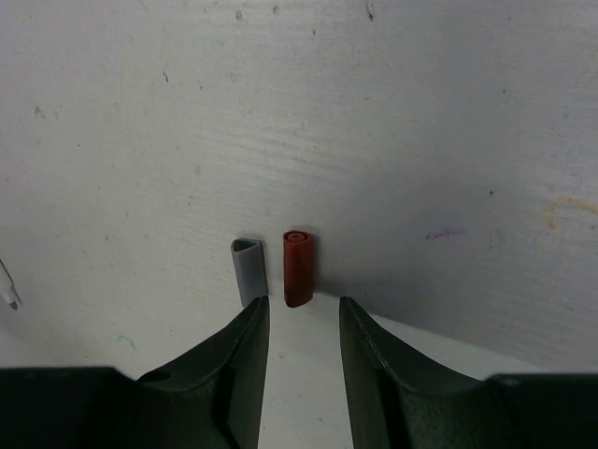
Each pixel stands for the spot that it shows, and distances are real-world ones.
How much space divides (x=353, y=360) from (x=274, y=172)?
73mm

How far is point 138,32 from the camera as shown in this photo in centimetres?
13.6

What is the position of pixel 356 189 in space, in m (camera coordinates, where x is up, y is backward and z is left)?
(0.014, -0.130, -0.018)

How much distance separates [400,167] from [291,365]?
0.386 ft

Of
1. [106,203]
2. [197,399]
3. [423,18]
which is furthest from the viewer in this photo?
[106,203]

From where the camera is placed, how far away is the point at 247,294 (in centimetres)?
16.2

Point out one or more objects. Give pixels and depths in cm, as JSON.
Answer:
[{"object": "grey cap", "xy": [248, 269], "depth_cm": 15.7}]

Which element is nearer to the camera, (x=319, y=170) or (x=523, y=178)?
(x=523, y=178)

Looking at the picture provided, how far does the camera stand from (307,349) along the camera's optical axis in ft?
0.58

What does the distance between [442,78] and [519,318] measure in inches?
3.37

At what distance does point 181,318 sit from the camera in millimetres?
207

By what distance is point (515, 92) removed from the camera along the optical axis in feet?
0.32

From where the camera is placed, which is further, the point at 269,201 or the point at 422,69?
the point at 269,201

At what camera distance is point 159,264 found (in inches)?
7.60

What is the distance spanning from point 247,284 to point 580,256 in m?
0.12

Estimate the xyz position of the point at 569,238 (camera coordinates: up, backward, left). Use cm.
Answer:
(-0.2, -11.0, -7.9)

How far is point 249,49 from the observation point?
0.12m

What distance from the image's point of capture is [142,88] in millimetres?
147
